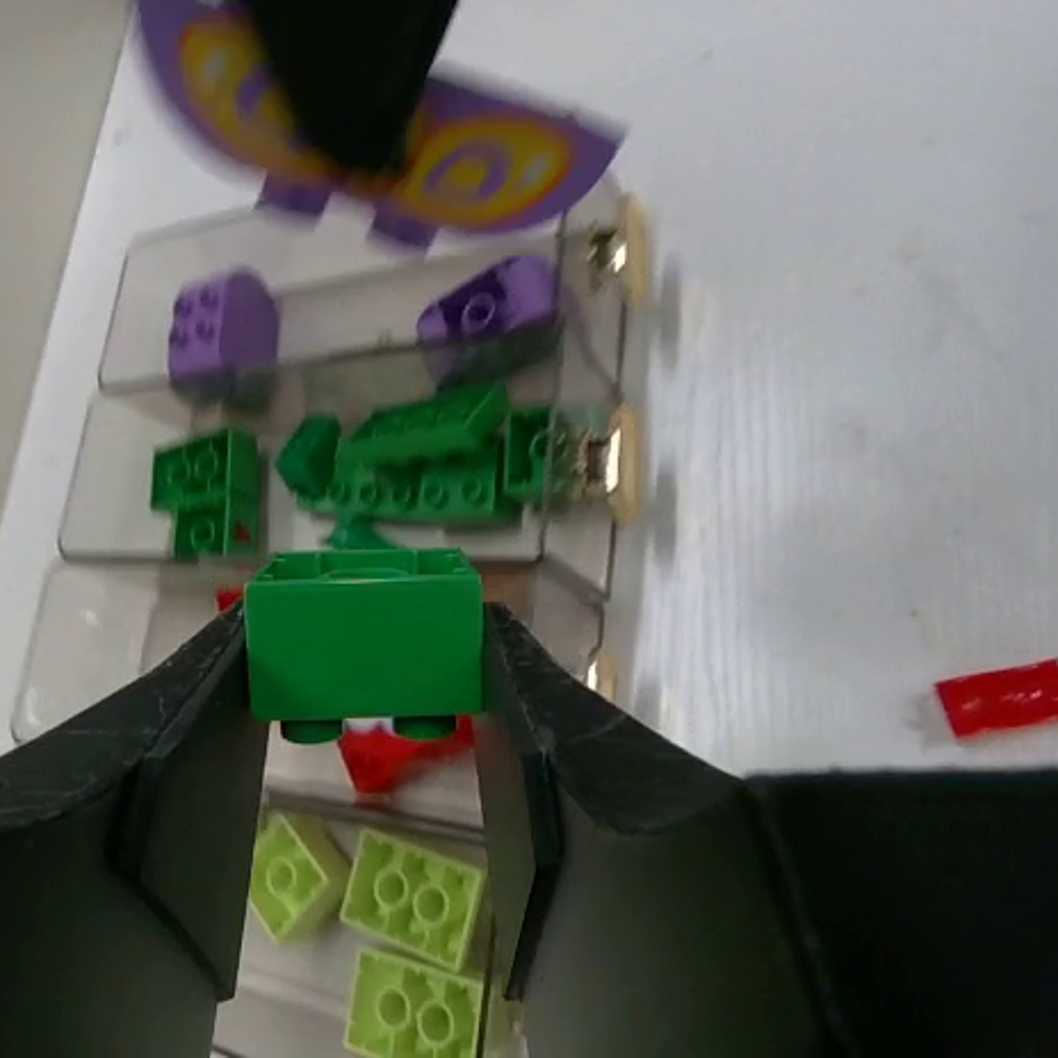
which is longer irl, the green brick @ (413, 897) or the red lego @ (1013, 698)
the green brick
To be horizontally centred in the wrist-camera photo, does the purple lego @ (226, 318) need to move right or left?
right
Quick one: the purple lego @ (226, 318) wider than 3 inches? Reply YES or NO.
NO
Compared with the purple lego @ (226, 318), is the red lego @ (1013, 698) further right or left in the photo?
right
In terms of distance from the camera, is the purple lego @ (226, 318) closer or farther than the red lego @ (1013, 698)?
farther
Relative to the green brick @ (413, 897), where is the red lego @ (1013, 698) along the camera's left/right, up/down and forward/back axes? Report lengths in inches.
6.4 inches right; 3.0 inches up; 2.2 inches back
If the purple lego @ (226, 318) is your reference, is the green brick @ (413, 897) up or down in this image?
down
